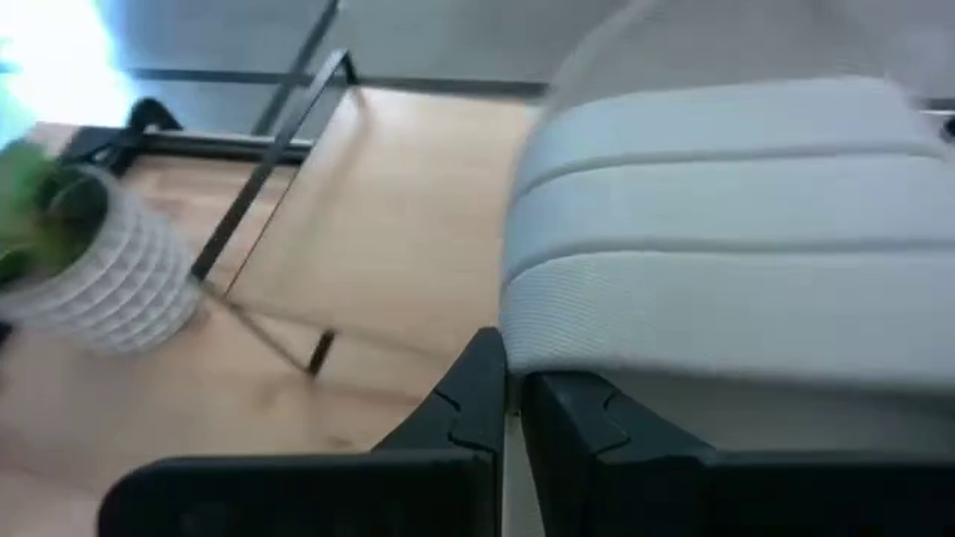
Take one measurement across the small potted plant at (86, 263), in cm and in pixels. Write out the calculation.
Actual size ≈ 12.6 cm
Edges: (65, 332), (113, 180)
Size in pixels = √((113 − 65)² + (332 − 180)²) = 159 px
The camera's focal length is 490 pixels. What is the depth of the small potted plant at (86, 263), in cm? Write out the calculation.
Depth = focal length × actual size ÷ size in pixels = 490 × 12.6 ÷ 159 = 38.8 cm
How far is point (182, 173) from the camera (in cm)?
55.4
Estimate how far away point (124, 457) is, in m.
0.410
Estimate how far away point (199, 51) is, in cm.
200.4
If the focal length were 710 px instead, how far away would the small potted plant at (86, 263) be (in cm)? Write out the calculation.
Depth = focal length × actual size ÷ size in pixels = 710 × 12.6 ÷ 159 = 56.3 cm
